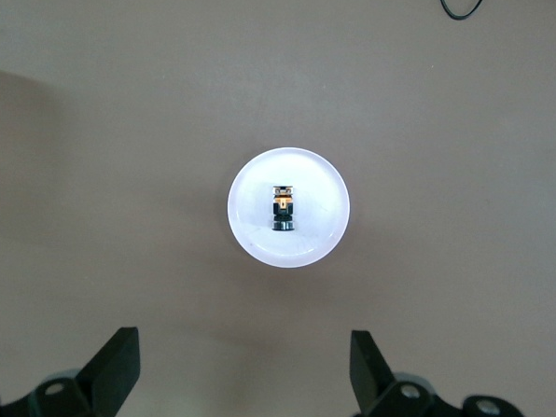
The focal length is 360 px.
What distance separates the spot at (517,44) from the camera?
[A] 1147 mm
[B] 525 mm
B
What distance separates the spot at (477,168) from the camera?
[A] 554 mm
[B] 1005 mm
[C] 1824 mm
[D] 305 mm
A
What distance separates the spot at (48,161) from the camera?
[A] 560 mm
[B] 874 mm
A
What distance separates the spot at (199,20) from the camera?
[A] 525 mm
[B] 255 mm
A
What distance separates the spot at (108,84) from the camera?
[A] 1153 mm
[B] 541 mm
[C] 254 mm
B
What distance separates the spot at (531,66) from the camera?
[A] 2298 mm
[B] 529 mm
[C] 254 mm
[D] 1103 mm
B
